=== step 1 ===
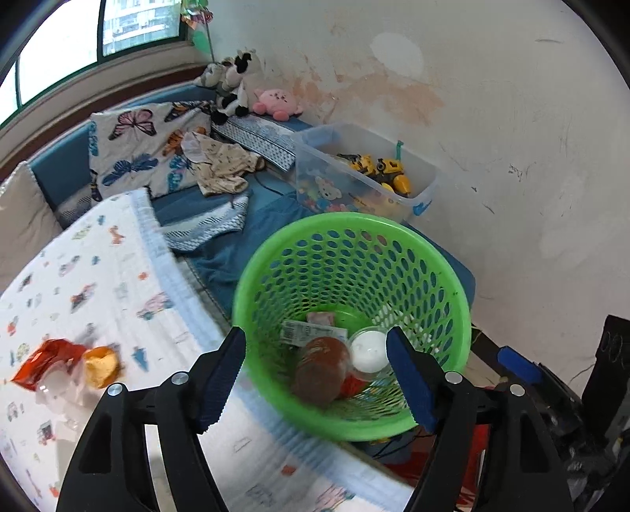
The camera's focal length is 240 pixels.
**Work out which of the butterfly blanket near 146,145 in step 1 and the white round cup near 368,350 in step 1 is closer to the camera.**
It looks like the white round cup is nearer.

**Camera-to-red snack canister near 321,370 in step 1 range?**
It's roughly 25.9 centimetres from the lens.

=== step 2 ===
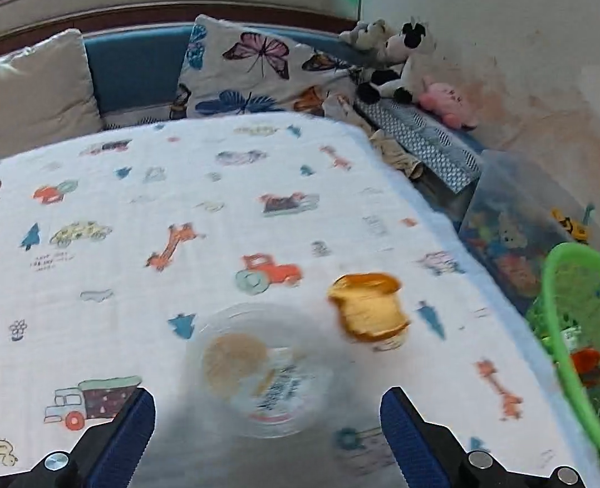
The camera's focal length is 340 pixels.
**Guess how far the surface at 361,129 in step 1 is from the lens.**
Approximately 79.4 centimetres.

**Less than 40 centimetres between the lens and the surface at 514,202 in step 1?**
no

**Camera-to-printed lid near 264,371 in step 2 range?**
It's 15.5 centimetres away.

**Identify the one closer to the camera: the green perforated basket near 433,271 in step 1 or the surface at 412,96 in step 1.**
The green perforated basket near 433,271 in step 1 is nearer the lens.

